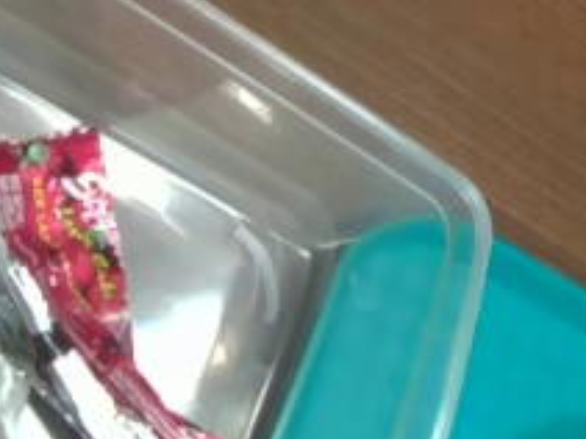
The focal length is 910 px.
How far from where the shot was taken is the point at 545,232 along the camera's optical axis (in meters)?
0.449

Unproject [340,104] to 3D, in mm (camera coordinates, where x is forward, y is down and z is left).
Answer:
(278, -36, -15)

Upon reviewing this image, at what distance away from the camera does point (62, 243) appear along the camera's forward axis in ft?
0.988

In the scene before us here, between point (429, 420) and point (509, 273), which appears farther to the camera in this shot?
point (509, 273)

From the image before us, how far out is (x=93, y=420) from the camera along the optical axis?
11.44 inches

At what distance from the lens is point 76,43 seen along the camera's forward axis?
303 mm

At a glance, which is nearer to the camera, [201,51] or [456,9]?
[201,51]

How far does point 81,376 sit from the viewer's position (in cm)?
28.9

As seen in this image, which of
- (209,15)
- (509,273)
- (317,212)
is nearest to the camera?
(209,15)

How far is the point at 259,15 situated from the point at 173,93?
9.6 cm

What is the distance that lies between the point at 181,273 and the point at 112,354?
0.056 metres

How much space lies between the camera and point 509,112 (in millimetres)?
450

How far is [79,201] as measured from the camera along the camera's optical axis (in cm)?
31.1

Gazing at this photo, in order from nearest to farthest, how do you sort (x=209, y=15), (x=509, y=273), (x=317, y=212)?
(x=209, y=15)
(x=317, y=212)
(x=509, y=273)

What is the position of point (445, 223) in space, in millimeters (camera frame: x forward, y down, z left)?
(301, 1, -52)

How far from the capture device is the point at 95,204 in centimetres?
31.6

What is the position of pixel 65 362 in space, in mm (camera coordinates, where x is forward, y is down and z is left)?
(288, 43, 68)

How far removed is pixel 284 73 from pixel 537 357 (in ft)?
0.730

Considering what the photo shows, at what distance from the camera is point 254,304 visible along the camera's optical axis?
360 mm

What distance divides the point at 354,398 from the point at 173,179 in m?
0.106

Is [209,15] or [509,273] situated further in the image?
[509,273]

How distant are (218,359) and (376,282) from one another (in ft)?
0.219

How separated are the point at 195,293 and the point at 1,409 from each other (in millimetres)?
82
